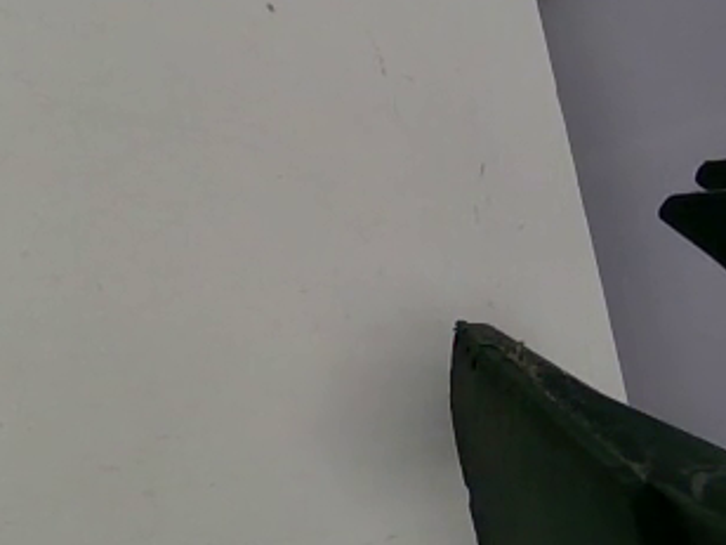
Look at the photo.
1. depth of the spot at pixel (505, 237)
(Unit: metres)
0.734
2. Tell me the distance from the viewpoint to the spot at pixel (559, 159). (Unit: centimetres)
84.8
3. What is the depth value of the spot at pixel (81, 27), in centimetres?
44.7
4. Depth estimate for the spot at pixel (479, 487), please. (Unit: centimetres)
13.6
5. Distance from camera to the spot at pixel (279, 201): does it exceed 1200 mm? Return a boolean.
False
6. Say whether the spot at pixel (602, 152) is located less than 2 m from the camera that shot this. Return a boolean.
True
